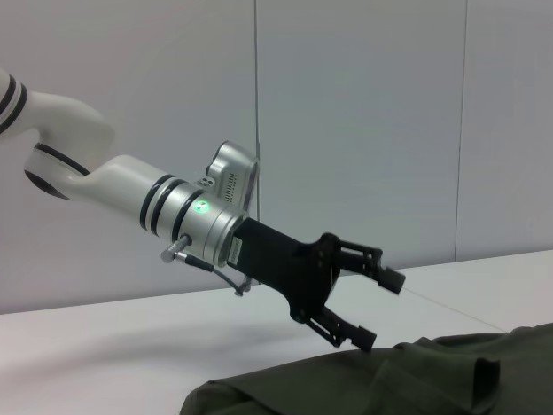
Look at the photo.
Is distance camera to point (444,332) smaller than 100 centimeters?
Yes.
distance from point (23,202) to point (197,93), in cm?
28.7 centimeters.
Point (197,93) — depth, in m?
0.807 meters.
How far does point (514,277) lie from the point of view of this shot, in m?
0.898 meters.
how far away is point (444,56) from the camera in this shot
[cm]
95.0 centimeters.
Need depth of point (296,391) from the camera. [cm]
48.2 centimeters.
